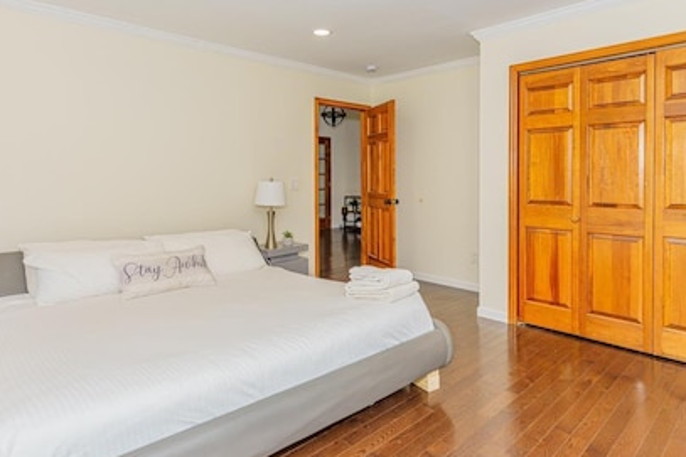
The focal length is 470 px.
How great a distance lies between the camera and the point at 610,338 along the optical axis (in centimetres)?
346

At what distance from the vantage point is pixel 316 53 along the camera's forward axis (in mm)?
4612

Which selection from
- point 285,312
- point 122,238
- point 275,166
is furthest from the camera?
point 275,166

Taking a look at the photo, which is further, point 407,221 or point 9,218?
point 407,221

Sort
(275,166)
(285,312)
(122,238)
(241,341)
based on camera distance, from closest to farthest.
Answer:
(241,341) < (285,312) < (122,238) < (275,166)

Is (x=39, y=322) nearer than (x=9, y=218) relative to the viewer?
Yes

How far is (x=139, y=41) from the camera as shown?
3836mm

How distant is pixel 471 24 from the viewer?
3.76m

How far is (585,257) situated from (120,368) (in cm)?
316

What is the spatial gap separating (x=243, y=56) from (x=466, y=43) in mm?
2176

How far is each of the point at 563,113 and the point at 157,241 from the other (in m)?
3.24

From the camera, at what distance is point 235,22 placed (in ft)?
12.1

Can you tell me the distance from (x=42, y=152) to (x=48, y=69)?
0.62m

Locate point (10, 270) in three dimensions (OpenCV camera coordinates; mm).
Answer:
(-2139, 256, 3103)

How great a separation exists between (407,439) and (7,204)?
10.2 feet

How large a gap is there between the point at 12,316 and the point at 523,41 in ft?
13.1

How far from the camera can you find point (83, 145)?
365 centimetres

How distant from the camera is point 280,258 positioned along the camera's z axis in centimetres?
447

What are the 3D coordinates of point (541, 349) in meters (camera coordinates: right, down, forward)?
(1.45, 0.87, 3.47)

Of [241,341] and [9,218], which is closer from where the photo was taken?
[241,341]

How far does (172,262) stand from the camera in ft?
10.4

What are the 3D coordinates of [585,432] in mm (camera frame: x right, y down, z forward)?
(1204, 995, 2394)

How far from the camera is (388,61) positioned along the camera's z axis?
195 inches
